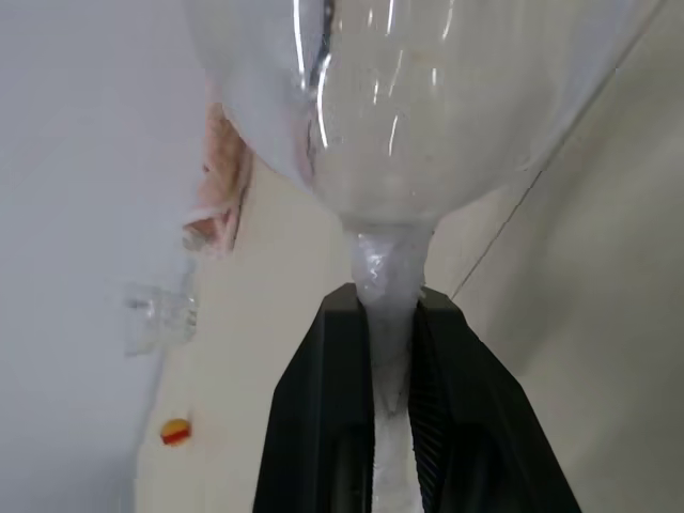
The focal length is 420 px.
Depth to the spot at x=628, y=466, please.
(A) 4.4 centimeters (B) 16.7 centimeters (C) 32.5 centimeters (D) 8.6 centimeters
(D)
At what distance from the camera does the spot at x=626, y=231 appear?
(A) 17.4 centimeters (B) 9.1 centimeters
(B)
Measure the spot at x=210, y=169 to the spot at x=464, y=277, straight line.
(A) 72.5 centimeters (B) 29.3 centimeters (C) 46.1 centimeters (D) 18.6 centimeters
(B)
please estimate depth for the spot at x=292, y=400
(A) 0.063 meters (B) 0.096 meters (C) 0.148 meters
(A)
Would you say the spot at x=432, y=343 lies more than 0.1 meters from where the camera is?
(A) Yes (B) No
(B)
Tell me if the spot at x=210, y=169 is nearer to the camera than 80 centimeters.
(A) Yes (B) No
(A)
